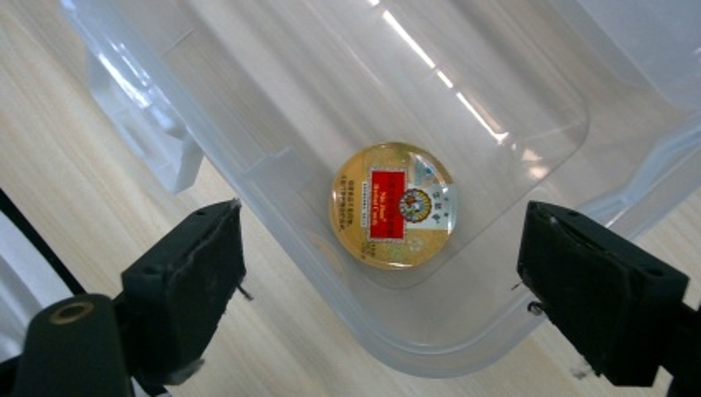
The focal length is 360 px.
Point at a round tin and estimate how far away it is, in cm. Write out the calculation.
Location: (394, 204)
Edge pixels: (332, 198), (455, 212)
Size in pixels = sqrt((455 - 332)^2 + (212 - 198)^2) = 124 px
Physical size: about 6.7 cm
Depth = focal length * physical size / size in pixels = 360 * 6.7 / 124 = 19.5 cm
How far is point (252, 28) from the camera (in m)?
0.226
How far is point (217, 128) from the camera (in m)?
0.223
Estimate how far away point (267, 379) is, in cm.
21.6
